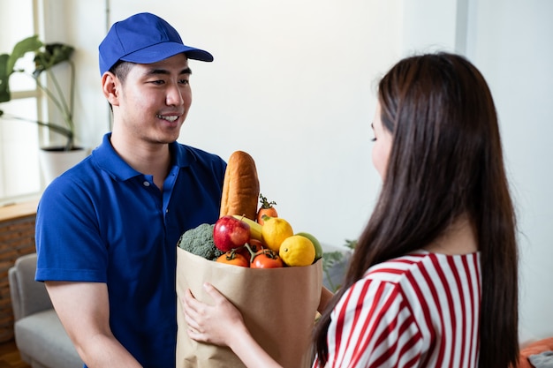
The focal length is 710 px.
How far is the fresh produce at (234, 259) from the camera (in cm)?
134.0
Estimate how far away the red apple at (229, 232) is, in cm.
134.6
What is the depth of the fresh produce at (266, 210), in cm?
154.0
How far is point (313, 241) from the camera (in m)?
1.415
